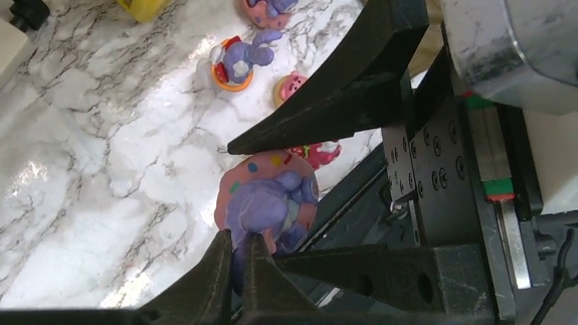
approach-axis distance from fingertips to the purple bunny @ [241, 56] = 24 cm.
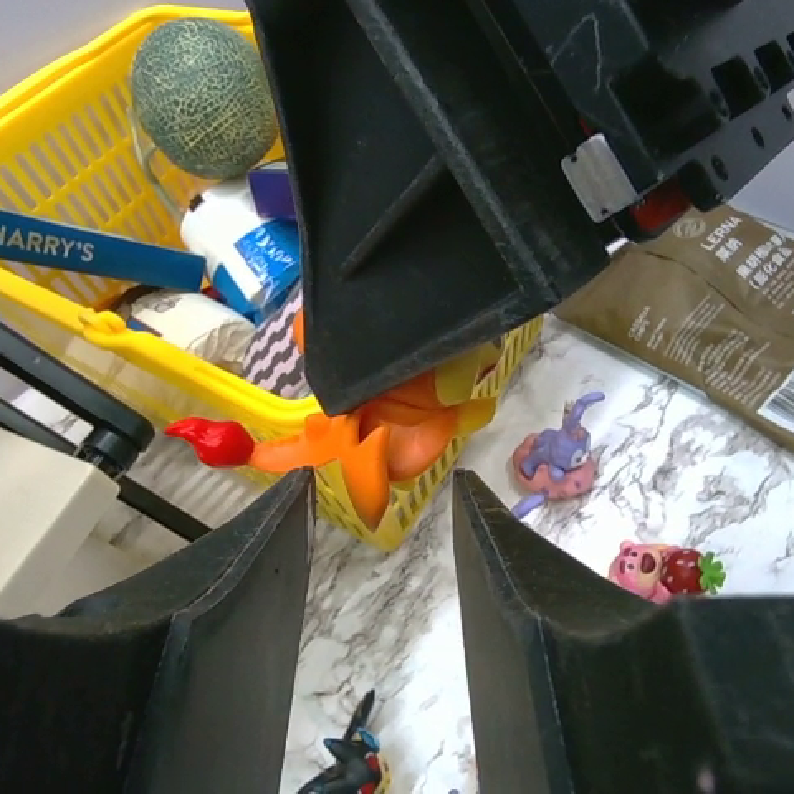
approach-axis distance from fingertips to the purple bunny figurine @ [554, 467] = 19 cm.
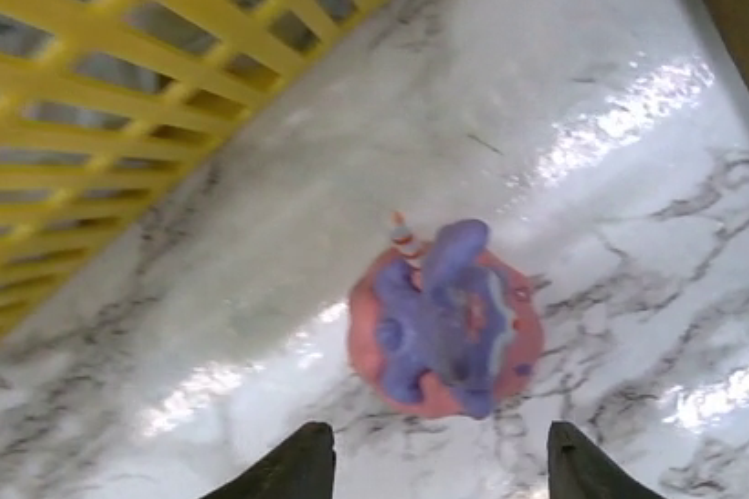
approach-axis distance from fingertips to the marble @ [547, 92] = 13 cm.
